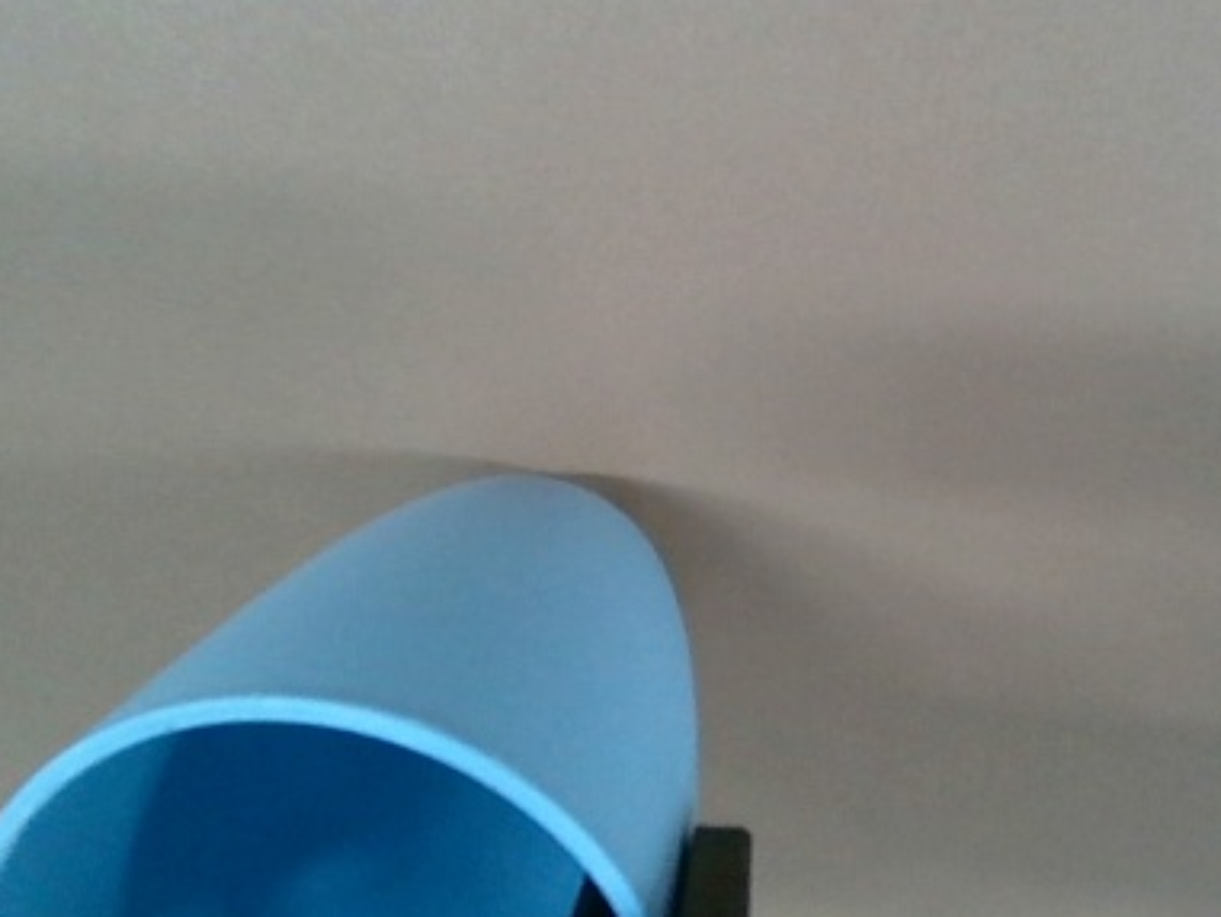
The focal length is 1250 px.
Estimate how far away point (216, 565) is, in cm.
24.5
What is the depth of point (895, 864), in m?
0.26
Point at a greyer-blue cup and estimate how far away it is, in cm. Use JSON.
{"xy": [363, 799], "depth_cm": 20.4}
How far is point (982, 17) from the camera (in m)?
0.21
